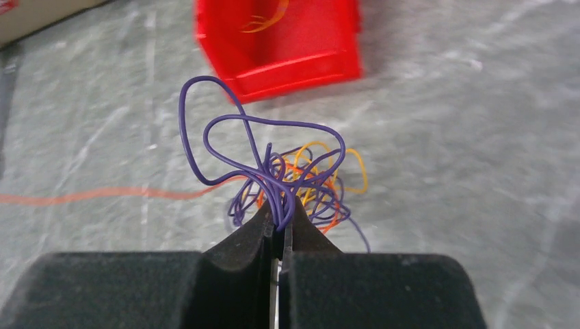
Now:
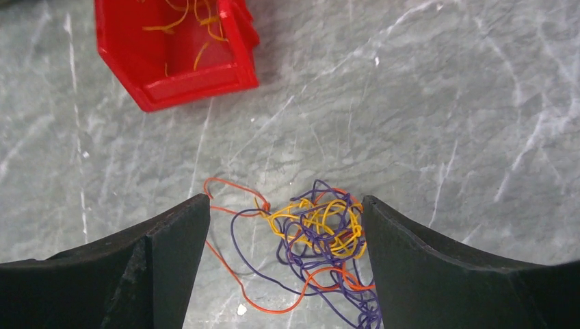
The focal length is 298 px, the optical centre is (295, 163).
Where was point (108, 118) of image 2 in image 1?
[177, 112]
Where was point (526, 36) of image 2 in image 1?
out of view
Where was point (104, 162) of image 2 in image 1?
[168, 156]
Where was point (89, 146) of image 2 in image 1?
[157, 138]
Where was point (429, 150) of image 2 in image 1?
[540, 177]
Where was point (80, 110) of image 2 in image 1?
[153, 103]
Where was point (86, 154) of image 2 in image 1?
[153, 146]
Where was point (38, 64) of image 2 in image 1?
[123, 57]
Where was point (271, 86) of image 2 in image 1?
[346, 89]
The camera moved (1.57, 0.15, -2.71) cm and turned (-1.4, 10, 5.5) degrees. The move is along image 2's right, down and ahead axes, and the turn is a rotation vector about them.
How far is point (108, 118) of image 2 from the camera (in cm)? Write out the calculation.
In image 1: (177, 112)
Lens distortion: small
With the camera's turn undone = (177, 112) rotated by (1.4, -10, -5.5) degrees = (106, 115)
Parallax in y = 115 - 118 = -3 px, too small to triangulate
Depth by eye ≈ 33.1 cm
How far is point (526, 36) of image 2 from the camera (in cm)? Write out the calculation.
In image 1: out of view, so can't triangulate
Depth by eye ≈ 24.8 cm
